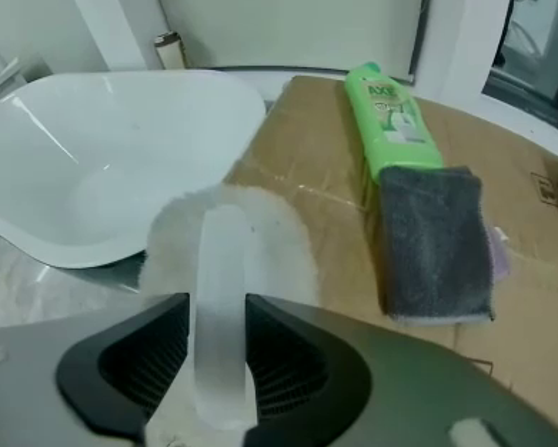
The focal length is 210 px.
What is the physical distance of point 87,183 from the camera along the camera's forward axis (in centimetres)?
72.3

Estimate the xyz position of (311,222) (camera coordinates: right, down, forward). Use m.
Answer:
(0.031, -0.001, 0.211)

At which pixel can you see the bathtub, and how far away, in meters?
(103,157), 0.720 meters

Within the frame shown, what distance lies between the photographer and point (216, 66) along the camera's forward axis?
63.0cm

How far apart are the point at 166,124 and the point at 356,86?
589 mm

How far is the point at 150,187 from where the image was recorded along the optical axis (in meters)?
0.720

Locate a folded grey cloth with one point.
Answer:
[435,240]

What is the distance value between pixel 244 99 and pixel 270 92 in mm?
199

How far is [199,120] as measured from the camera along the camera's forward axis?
0.537 metres

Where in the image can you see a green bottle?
(387, 120)

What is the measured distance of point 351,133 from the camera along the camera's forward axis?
0.891 ft

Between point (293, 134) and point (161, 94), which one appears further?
point (161, 94)

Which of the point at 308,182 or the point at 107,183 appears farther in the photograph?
the point at 107,183

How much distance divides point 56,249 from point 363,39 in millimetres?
834

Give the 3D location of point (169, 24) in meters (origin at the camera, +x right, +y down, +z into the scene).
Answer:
(-0.335, -0.688, 0.493)

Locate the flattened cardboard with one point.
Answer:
[318,143]

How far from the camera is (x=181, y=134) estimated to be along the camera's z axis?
1.959ft

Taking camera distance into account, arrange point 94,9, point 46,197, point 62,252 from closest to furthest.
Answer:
point 62,252 < point 94,9 < point 46,197

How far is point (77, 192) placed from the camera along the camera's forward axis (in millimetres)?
704

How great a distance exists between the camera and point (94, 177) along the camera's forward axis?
2.401 feet

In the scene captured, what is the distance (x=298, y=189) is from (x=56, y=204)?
41.44 inches
